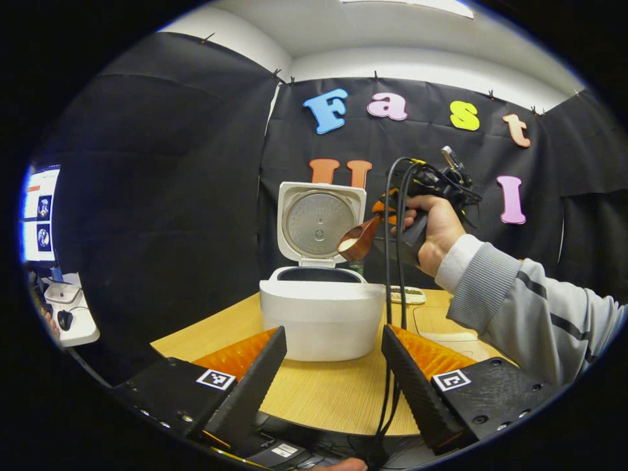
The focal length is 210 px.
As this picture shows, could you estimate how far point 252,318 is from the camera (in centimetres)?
49.4

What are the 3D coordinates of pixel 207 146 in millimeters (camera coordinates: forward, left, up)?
(769, 495, 447)

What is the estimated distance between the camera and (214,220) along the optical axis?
0.858m

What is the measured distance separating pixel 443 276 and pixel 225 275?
0.930 meters

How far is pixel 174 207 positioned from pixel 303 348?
2.480 ft

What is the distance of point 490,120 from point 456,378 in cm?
140.1

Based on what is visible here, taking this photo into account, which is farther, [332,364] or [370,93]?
[370,93]

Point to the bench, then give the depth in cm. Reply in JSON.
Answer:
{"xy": [330, 395], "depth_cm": 23.3}

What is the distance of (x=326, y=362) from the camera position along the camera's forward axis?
0.329 meters

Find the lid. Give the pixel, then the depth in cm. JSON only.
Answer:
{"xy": [318, 223], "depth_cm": 55.7}

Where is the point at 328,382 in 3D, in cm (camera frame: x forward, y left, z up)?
(26.7, -1.2, -27.8)

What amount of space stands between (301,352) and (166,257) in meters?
0.696

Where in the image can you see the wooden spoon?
(360, 239)

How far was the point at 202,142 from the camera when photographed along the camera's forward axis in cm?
74.5

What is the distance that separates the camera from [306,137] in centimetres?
99.7

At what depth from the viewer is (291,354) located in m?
0.312

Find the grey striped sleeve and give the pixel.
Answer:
(527, 304)

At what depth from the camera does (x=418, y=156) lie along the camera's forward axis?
867 mm

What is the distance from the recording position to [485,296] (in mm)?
151

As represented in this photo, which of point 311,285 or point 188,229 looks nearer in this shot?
point 311,285

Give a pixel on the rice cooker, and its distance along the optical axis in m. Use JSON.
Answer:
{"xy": [322, 320], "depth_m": 0.301}

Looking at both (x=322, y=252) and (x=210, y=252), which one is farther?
(x=210, y=252)
